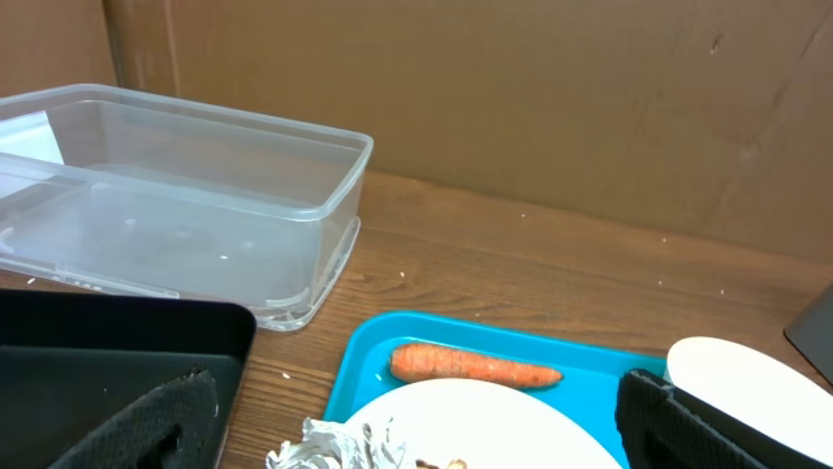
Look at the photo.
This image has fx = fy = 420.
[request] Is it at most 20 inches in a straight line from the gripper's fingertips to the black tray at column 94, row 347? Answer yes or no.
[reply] yes
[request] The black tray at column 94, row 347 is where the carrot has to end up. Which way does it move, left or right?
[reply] left
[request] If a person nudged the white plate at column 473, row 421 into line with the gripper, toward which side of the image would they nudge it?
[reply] left
